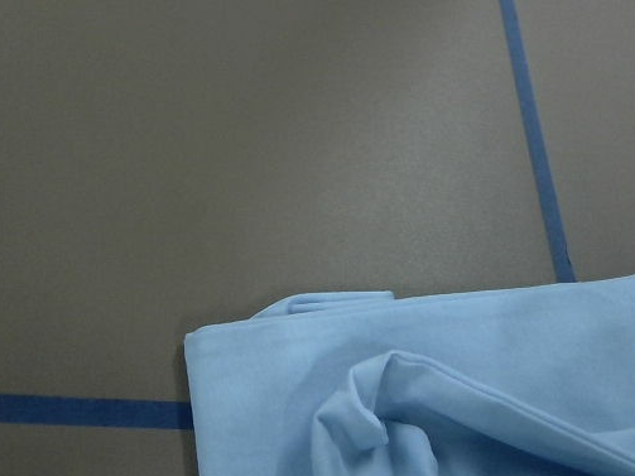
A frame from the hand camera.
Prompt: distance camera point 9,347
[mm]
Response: 217mm

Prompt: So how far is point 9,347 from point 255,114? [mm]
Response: 152mm

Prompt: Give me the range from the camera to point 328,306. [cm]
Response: 24.6cm

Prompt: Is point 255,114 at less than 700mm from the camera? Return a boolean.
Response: True

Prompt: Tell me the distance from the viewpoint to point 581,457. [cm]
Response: 23.0cm

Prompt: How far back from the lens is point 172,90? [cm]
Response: 28.5cm

